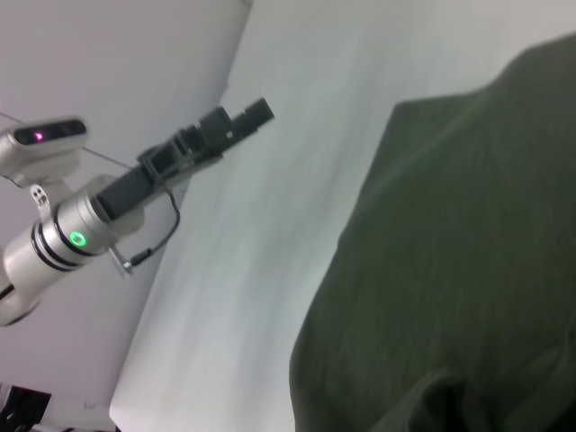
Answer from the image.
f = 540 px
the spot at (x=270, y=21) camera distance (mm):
908
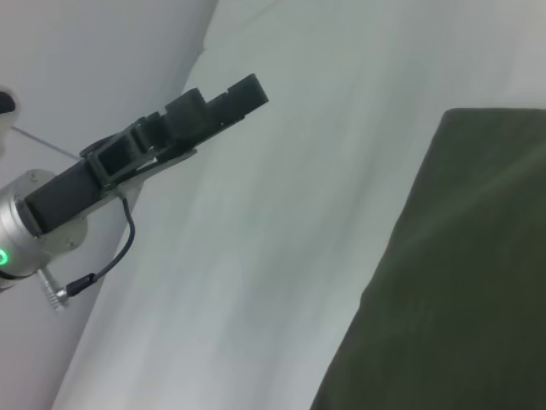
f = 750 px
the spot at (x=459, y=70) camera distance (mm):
464
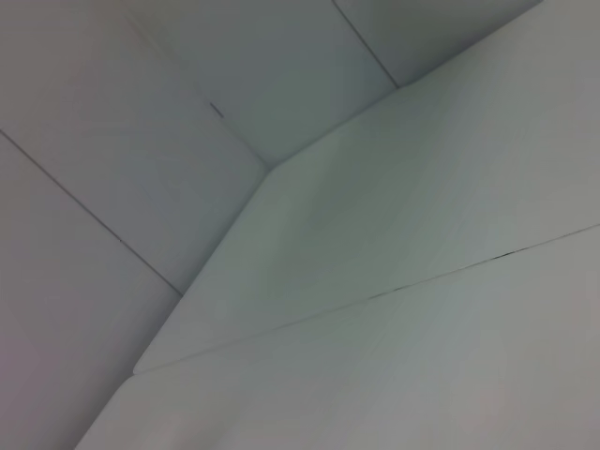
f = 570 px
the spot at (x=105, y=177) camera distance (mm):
1130
